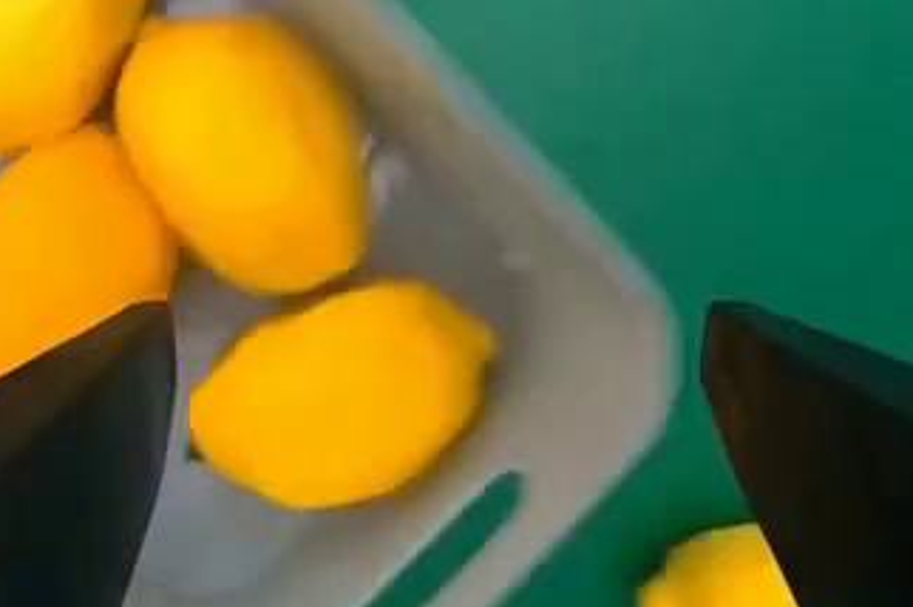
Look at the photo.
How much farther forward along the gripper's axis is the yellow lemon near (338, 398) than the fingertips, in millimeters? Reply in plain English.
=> The forward distance from the fingertips along the gripper's pointing direction to the yellow lemon near (338, 398) is 72 mm.
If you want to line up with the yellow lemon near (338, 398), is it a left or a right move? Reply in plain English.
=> To center on the yellow lemon near (338, 398), the arm must translate left.
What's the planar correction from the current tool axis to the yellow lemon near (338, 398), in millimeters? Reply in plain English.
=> To center the yellow lemon near (338, 398) on the tool axis, the gripper moves 14 mm left and 50 mm down.
